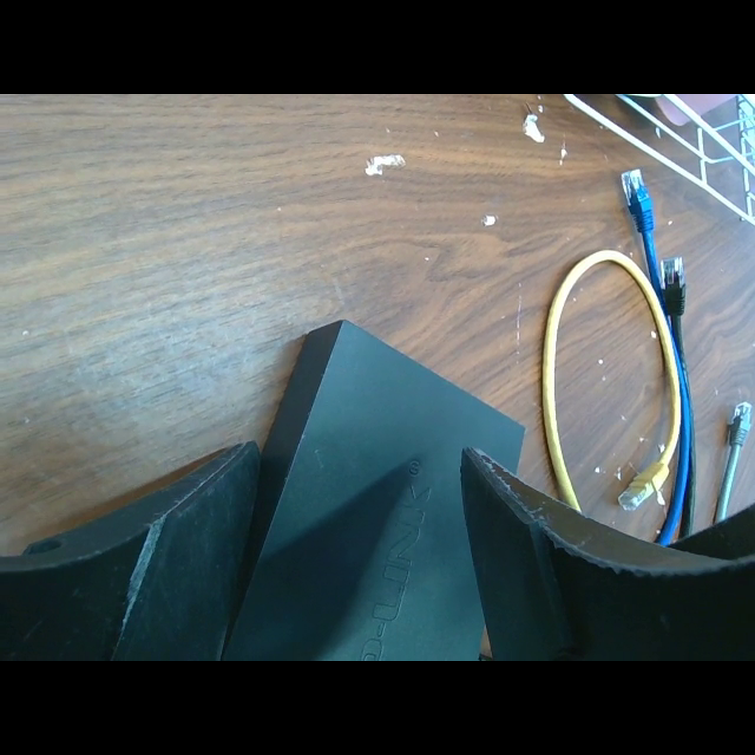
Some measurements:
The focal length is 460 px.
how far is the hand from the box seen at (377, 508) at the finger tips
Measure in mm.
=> 18mm
